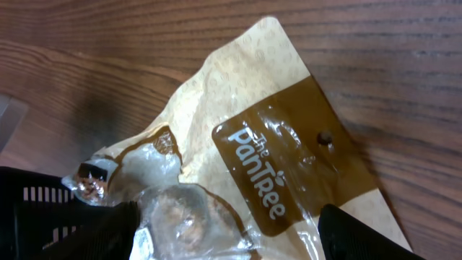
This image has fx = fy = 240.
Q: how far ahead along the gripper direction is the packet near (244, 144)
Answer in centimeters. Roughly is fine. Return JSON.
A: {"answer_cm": 5}
